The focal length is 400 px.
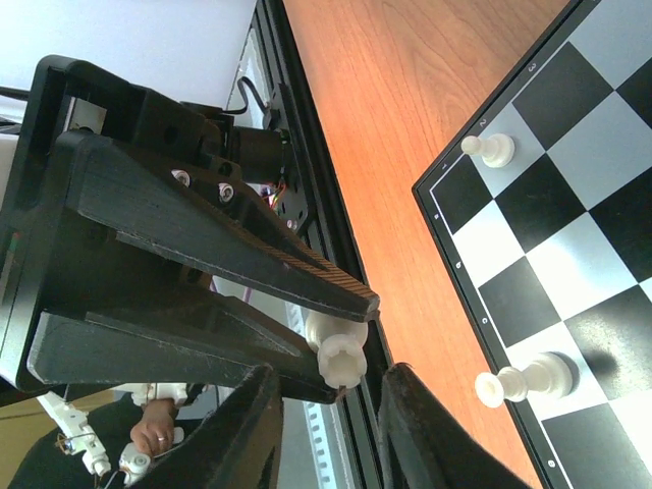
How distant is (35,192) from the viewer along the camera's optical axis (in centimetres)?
10.7

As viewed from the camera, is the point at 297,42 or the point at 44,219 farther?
the point at 297,42

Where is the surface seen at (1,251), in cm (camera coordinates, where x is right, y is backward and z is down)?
(-8.7, -10.5, 0.2)

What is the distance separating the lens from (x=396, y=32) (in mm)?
288

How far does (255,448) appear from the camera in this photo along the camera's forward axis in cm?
6.7

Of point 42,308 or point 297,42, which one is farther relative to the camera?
point 297,42

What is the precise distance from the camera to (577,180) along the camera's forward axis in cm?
15.6

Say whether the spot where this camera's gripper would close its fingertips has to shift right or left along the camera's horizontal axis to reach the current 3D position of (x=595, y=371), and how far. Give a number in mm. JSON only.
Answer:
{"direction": "right", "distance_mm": 100}

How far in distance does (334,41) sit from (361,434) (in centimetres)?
34.9

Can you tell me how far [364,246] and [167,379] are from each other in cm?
23.7

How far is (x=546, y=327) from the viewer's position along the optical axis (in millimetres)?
165

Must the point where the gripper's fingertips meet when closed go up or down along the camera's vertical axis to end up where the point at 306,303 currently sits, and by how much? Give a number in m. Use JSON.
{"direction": "up", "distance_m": 0.020}

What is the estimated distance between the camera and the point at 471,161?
0.668 feet

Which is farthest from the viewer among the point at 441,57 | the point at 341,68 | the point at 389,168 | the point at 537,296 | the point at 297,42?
the point at 297,42

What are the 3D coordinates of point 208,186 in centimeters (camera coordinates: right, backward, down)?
(-3.6, -12.2, -1.7)

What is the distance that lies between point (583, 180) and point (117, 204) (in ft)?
0.530

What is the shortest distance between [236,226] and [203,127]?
0.062 m

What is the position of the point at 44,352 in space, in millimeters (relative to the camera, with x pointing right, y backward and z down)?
(-71, -99, 27)

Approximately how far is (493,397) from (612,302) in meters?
0.055

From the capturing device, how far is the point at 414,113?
0.269m

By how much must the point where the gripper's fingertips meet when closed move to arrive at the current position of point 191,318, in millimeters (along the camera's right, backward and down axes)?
(-43, -28, -11)

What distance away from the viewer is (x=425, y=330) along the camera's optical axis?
0.257m

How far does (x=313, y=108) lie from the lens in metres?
0.423

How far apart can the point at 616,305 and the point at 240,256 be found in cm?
13.4

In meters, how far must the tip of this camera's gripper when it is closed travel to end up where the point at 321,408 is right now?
0.312

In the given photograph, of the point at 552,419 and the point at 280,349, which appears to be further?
the point at 552,419

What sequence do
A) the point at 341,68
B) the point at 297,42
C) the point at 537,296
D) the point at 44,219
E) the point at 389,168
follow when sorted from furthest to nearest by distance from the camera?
the point at 297,42 → the point at 341,68 → the point at 389,168 → the point at 537,296 → the point at 44,219
